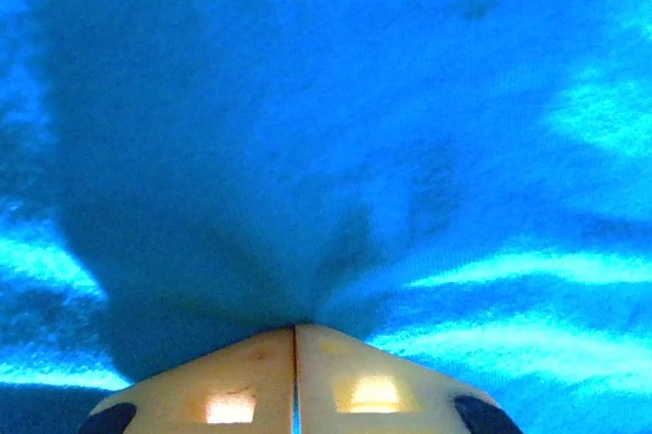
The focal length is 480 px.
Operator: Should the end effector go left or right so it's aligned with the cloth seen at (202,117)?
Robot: Left
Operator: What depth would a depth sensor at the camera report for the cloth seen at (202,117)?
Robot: 66 millimeters
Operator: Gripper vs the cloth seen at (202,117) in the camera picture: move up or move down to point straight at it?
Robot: Up
